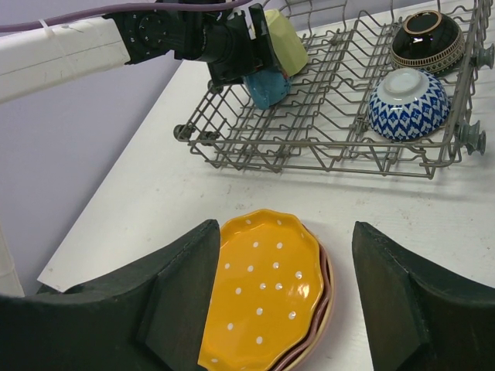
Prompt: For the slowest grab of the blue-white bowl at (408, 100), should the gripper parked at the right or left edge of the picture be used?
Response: left

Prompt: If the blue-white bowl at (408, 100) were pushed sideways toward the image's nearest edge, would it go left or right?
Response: right

